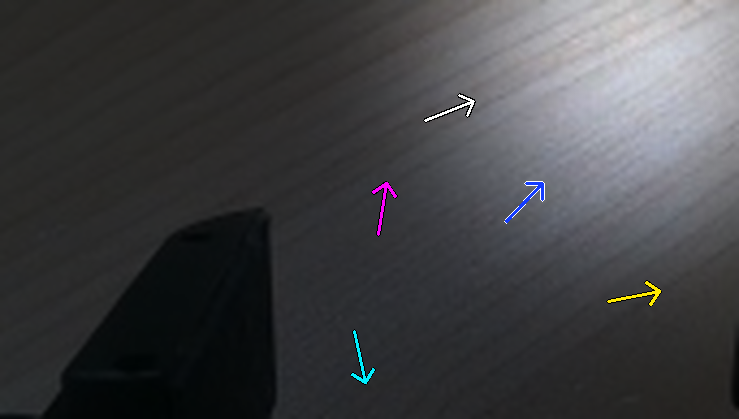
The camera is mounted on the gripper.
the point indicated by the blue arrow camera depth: 6.2 inches.
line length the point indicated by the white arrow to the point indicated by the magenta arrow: 0.9 inches.
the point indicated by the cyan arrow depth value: 5.5 inches.
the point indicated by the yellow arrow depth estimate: 5.8 inches.
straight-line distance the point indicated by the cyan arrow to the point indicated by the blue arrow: 1.8 inches.
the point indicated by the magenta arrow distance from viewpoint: 6.2 inches.
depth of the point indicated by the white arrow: 6.6 inches.
